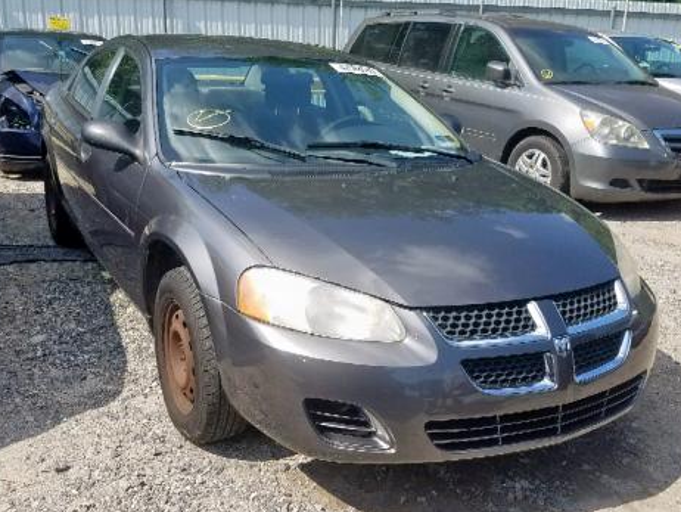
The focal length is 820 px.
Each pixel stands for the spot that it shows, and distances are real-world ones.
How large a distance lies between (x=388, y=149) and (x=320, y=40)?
11192 millimetres

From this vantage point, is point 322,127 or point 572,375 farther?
point 322,127

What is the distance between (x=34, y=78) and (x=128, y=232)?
15.9 ft

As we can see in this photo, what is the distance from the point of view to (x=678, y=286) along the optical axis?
5.57 meters

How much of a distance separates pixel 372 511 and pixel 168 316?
113 centimetres

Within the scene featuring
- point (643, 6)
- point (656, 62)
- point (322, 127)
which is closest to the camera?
point (322, 127)

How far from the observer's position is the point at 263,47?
14.7 ft

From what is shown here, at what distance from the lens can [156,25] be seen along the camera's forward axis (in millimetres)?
13692

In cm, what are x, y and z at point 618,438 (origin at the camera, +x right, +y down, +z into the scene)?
(119, 78, 351)

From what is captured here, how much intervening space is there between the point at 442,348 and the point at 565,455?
3.48 feet

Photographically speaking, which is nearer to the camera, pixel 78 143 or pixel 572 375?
pixel 572 375

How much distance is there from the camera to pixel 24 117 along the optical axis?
746cm

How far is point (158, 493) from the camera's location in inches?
119

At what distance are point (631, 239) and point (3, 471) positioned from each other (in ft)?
17.3

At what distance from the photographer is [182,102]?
3.85 meters

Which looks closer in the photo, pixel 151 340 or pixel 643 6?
pixel 151 340

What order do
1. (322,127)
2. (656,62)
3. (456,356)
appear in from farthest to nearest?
(656,62) > (322,127) > (456,356)

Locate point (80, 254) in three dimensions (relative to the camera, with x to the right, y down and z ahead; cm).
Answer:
(-180, -1, 565)

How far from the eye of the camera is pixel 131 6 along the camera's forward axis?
13490 millimetres

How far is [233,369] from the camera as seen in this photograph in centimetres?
289

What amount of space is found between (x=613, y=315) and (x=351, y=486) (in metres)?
1.17

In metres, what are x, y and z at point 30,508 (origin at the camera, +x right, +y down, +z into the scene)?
(-1.10, 0.89, 2.92)

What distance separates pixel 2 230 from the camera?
625 cm
